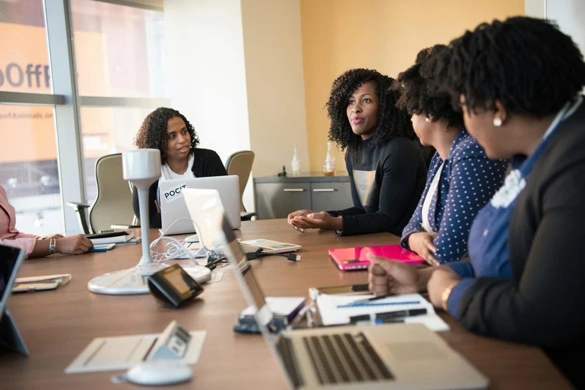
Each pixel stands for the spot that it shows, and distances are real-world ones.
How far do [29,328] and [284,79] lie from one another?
13.4ft

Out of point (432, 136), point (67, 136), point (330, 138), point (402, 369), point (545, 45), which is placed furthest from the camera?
point (67, 136)

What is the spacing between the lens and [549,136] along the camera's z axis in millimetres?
1138

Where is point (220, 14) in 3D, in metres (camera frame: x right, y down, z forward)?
(-0.63, -1.59, 4.90)

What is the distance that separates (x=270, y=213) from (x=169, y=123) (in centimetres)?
157

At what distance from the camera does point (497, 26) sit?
44.8 inches

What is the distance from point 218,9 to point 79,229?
2297mm

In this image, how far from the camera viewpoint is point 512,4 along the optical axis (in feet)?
14.3

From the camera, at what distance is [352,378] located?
845 mm

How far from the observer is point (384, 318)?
3.80 feet

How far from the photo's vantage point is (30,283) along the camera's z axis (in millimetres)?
1776

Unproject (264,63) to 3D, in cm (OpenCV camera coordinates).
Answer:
(-25, -118, 496)

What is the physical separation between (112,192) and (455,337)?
11.7 feet

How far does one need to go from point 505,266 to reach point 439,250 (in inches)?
18.1

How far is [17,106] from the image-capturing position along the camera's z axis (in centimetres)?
443

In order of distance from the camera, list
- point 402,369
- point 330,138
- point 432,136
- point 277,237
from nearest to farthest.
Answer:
1. point 402,369
2. point 432,136
3. point 277,237
4. point 330,138

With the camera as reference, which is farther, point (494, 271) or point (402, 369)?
point (494, 271)

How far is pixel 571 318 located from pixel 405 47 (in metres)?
4.17

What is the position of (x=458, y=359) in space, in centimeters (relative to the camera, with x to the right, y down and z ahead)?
(27, 27, 91)

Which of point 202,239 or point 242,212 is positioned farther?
point 242,212

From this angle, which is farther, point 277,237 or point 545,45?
point 277,237

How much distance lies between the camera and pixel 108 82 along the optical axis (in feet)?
16.7

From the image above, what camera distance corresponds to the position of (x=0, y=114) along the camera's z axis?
4316 millimetres
